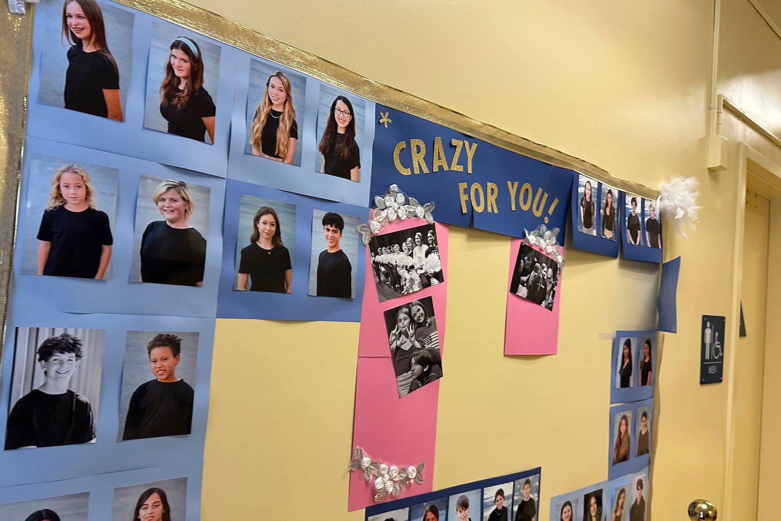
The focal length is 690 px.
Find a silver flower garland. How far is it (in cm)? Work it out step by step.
Location: (393, 212)
Edge pixels: (355, 228), (432, 202)
Apparent size = √((432 - 355)² + (228 - 202)²) = 81 px
Real size ≈ 15.9 cm
Distance = focal length · real size / apparent size = 690 · 15.9 / 81 = 135.4 cm
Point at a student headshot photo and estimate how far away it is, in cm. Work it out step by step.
Location: (54, 386)
Edge pixels: (39, 446), (69, 329)
Apparent size = √((69 - 39)² + (446 - 329)²) = 121 px
Real size ≈ 17.2 cm
Distance = focal length · real size / apparent size = 690 · 17.2 / 121 = 98.1 cm
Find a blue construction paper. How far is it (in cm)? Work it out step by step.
Location: (122, 247)
Edge pixels: (19, 234), (220, 255)
Apparent size = √((220 - 19)² + (255 - 234)²) = 202 px
Real size ≈ 30.5 cm
Distance = focal length · real size / apparent size = 690 · 30.5 / 202 = 104.2 cm
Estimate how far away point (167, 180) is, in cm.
107.9
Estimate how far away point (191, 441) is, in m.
1.101
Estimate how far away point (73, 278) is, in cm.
99.4
